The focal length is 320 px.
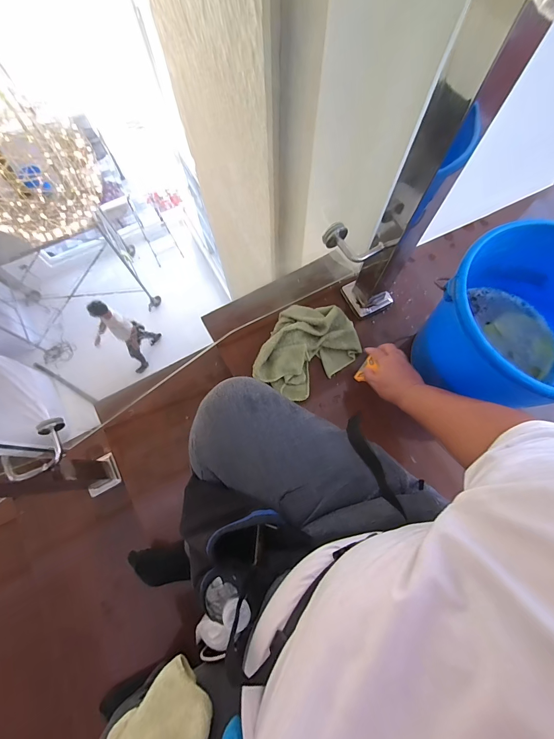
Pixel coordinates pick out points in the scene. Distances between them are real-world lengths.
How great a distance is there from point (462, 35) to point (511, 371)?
33.4cm

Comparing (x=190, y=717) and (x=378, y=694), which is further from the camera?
(x=190, y=717)

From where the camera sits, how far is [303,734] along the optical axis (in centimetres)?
18.9

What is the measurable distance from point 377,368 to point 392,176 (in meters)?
0.287

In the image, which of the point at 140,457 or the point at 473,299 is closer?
the point at 473,299

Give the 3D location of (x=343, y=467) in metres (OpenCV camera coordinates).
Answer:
(0.090, 0.132, 0.425)

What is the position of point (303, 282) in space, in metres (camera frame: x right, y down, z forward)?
(0.054, -0.176, 0.642)

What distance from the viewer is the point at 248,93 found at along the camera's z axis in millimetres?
1118

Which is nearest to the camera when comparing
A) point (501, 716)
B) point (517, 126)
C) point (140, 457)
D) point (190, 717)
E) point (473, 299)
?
point (501, 716)

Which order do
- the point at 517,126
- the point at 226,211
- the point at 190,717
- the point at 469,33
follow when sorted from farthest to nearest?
the point at 226,211
the point at 517,126
the point at 190,717
the point at 469,33

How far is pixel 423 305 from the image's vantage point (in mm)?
681

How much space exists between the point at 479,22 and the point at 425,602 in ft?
1.412

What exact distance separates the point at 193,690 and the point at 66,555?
0.588m

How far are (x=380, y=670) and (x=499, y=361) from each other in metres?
0.342

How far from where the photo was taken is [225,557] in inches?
16.04

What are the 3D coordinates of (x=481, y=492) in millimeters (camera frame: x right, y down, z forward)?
(138, 83, 211)

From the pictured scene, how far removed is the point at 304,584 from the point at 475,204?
1.112m

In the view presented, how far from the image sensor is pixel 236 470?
443mm

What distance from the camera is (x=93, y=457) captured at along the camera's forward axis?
82.4cm

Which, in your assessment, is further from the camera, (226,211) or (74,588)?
(226,211)

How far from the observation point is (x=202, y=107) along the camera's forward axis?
166.7 centimetres

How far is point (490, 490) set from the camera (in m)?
0.206

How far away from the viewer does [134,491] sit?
2.259 feet
